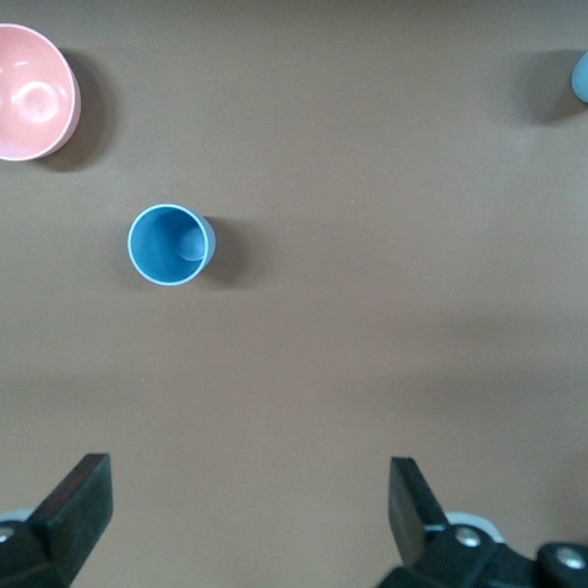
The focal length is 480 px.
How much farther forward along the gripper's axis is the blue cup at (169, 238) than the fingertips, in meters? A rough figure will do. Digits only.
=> 0.40
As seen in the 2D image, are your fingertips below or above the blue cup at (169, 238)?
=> below
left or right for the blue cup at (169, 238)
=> left
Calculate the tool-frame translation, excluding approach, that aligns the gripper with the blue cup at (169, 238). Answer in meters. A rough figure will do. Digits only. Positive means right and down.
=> -0.12, -0.08
